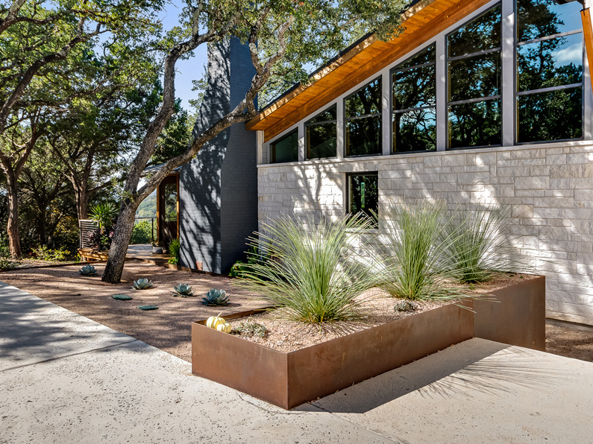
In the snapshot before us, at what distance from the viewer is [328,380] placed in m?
3.01

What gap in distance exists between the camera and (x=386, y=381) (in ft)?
10.6

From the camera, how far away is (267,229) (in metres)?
9.58

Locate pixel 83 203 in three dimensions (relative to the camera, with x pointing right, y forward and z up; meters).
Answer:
(-6.26, 14.28, 0.58)

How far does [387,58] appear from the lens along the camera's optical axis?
801 cm

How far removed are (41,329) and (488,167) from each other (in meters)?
5.85

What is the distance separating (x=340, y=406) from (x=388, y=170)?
5.67 m

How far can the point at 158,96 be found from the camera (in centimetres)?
1351

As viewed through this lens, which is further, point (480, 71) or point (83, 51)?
point (83, 51)

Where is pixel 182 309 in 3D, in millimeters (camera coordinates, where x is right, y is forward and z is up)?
(-1421, 6139, -1073)

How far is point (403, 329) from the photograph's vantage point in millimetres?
3460

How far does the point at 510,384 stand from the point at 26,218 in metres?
16.3

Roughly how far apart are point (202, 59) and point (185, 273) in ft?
15.3

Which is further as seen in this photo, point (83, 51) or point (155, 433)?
point (83, 51)

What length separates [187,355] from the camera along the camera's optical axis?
13.3 feet

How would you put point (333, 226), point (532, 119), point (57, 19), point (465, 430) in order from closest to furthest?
1. point (465, 430)
2. point (333, 226)
3. point (532, 119)
4. point (57, 19)

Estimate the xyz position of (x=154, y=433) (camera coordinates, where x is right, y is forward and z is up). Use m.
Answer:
(-0.74, 2.62, -1.09)

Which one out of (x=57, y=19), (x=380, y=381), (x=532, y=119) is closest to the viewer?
(x=380, y=381)

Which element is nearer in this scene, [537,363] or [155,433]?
[155,433]

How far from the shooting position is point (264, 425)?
2.66 meters

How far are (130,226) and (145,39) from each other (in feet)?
11.2

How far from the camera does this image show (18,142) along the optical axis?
45.0 ft

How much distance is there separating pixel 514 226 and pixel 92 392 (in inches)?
217
